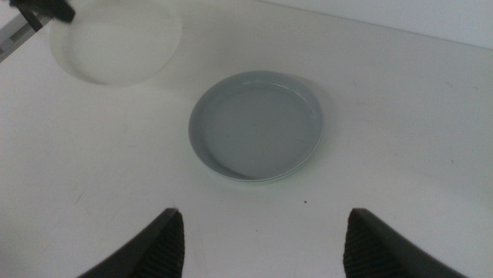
<question>What's the depth of the grey bowl in this frame? Use a full sentence.</question>
<answer>The grey bowl is at a depth of 48.5 centimetres.</answer>
<question>In this image, is the grey bowl narrower than 40 centimetres? Answer yes or no.</question>
<answer>Yes.</answer>
